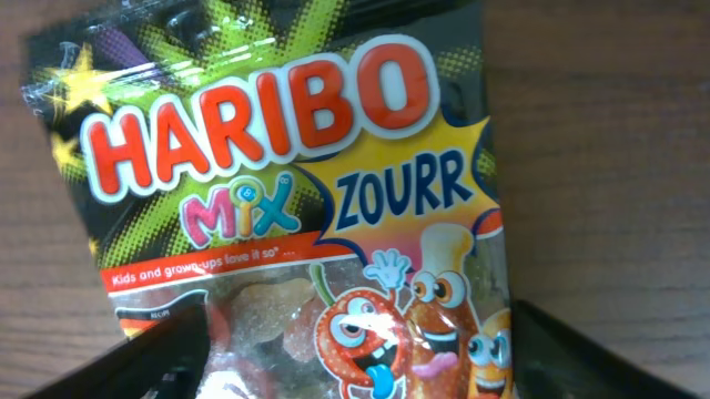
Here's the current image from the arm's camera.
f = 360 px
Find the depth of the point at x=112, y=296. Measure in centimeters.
9.8
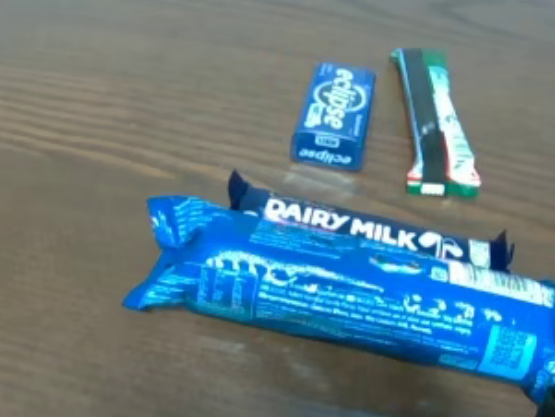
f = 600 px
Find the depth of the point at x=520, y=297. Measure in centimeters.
23.9
